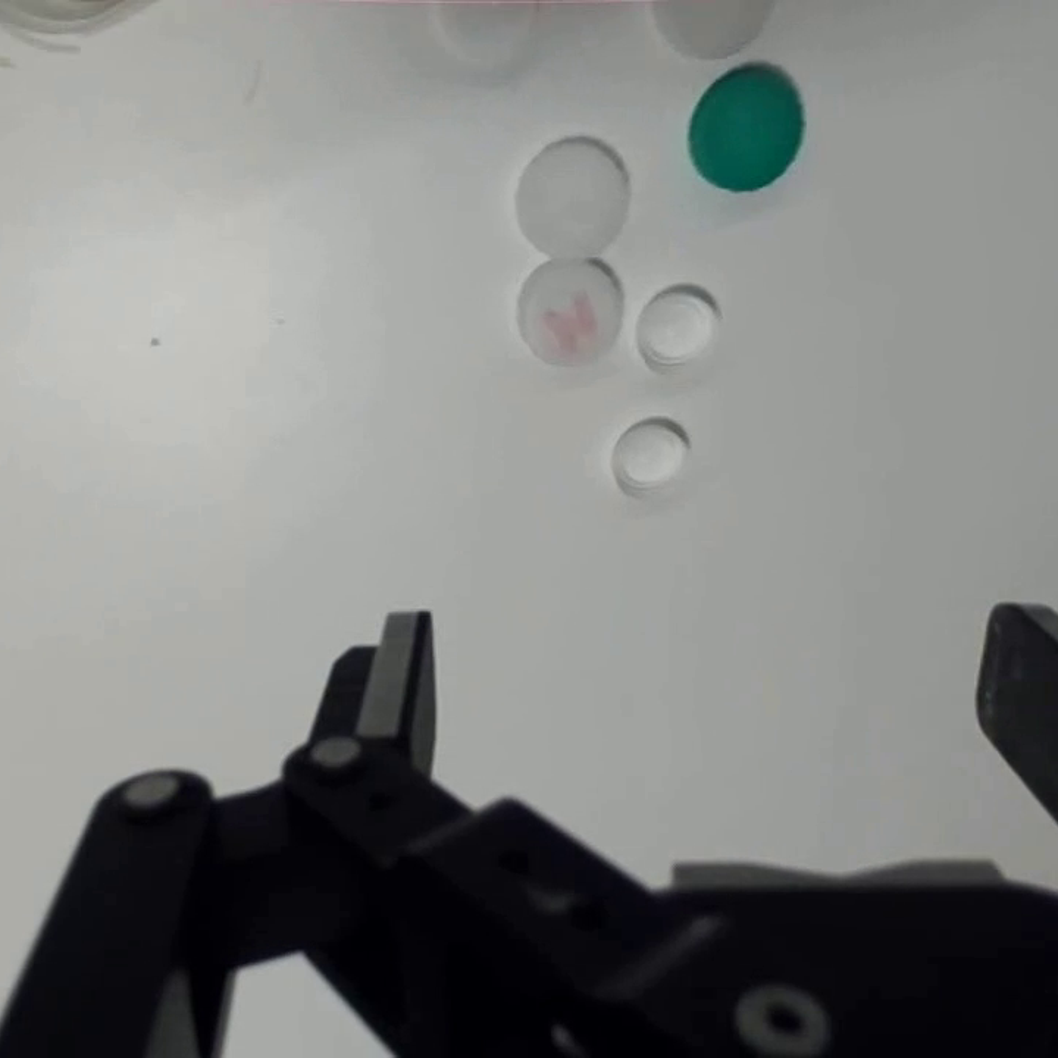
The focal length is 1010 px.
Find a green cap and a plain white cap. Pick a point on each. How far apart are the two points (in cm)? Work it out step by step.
Green cap: at (745, 130), depth ≈ 35.3 cm
Plain white cap: at (573, 196), depth ≈ 36.0 cm
Gap across the image ≈ 6.3 cm
Depth gap = 36.0 − 35.3 = 0.7 cm
Total distance = √(gap across the image² + depth gap²) = √(6.3² + 0.7²) = 6.3 cm
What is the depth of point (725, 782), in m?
0.518
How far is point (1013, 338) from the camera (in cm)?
41.8
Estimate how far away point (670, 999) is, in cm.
7.1
